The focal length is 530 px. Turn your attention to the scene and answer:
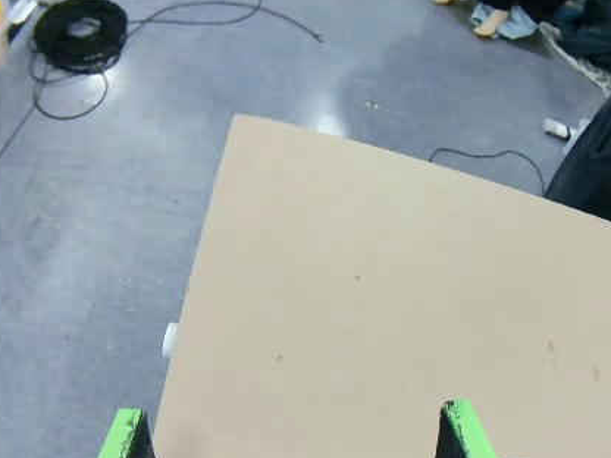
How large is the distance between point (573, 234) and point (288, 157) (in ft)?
1.050

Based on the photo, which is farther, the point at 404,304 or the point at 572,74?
the point at 572,74

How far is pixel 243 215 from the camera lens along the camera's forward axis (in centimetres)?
44.8

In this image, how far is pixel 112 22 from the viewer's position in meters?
1.811

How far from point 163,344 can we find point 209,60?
103.4 centimetres

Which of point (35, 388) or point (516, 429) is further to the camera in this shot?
point (35, 388)

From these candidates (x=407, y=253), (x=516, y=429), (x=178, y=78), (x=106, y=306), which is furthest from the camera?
(x=178, y=78)

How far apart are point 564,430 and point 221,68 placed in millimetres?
1670

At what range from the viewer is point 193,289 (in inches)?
15.82

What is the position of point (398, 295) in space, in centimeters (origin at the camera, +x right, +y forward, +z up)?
(7.9, 44.1, -5.6)

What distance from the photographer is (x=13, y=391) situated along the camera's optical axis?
1149mm

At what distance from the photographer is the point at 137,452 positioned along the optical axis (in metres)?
0.114

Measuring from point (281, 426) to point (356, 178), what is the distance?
24.4cm

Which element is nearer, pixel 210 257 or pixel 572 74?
pixel 210 257

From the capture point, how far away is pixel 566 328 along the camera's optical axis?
0.466 metres

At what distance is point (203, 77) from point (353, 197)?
142.9 centimetres

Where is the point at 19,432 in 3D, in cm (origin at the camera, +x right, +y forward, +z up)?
(-69.9, 110.3, -48.8)

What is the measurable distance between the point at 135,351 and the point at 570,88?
223.8 cm

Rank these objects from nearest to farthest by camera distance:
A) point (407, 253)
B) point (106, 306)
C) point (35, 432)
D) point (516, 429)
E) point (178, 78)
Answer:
point (516, 429) → point (407, 253) → point (35, 432) → point (106, 306) → point (178, 78)

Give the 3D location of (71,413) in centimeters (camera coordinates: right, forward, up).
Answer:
(-57.3, 115.8, -44.4)

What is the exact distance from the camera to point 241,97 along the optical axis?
5.756 feet

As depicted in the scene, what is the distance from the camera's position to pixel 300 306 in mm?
415

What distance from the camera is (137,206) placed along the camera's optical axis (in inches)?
58.07
